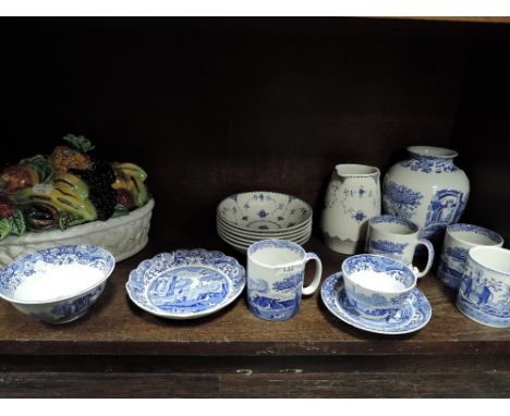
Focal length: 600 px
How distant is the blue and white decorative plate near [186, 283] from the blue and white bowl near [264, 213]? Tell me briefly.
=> About 21.1 cm, straight-line.
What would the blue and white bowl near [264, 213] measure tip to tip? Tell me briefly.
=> Estimated 16.0 cm.
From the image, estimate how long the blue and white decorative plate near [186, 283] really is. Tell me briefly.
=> Around 17.2 cm long.
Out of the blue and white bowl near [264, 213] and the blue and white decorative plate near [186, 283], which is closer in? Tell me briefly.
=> Should be the blue and white decorative plate.
